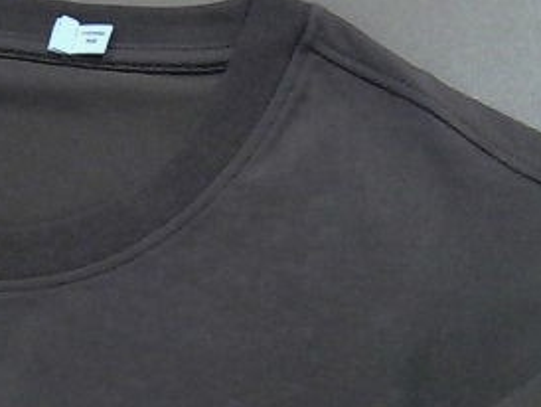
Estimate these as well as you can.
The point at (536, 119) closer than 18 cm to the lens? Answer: No.
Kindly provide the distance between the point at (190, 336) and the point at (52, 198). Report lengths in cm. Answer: 6.1 cm.
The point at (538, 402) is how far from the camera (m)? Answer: 0.248 m.
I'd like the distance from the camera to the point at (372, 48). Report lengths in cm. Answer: 28.9 cm.
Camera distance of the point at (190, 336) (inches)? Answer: 10.0 in.
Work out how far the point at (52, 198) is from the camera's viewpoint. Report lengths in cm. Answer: 27.1 cm.
